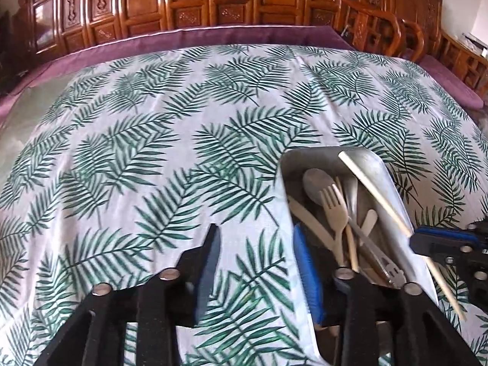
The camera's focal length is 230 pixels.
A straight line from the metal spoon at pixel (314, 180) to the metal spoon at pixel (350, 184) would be 5.5 centimeters long.
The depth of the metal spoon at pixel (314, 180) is 25.5 centimeters.
